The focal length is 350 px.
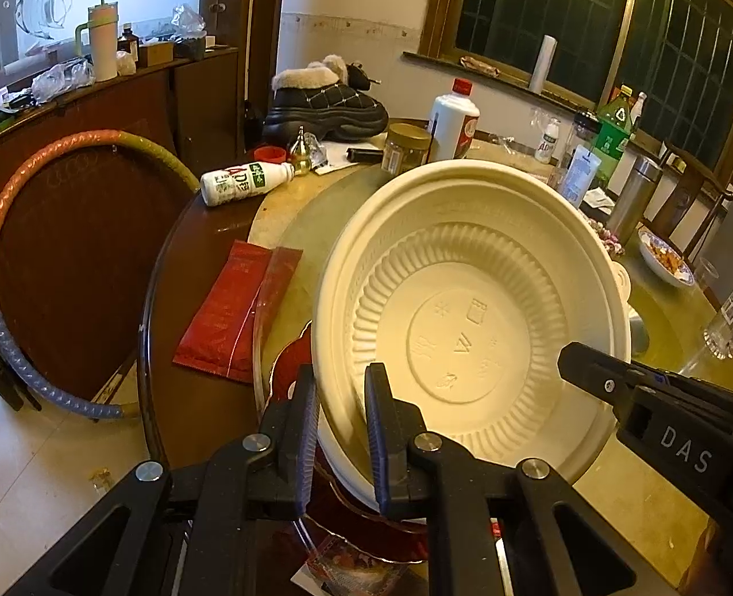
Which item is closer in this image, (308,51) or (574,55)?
(574,55)

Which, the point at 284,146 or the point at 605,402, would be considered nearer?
the point at 605,402

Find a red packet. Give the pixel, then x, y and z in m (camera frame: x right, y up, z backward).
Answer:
(238, 301), at (-0.128, -0.004, -0.340)

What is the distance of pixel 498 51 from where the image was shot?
53.71 inches

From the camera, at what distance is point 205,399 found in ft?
0.906

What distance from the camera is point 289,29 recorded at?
1.477 m

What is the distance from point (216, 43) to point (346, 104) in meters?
1.101

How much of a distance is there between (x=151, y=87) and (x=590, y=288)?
1289mm

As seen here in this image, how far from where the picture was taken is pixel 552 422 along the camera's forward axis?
0.150m

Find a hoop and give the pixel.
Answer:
[14, 249]

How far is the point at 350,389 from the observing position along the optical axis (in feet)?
0.362

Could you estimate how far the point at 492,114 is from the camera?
1480mm

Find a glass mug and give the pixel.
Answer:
(730, 319)

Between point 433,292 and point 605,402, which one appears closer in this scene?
point 605,402

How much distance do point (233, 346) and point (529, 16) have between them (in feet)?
6.276

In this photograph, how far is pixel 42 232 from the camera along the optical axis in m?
0.641

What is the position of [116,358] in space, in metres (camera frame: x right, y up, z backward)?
(-0.885, -0.228, -1.028)

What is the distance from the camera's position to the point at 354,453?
104 millimetres

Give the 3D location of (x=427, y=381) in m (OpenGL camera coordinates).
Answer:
(0.028, -0.038, -0.158)

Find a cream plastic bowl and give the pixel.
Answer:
(473, 324)

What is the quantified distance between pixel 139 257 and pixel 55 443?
0.722m
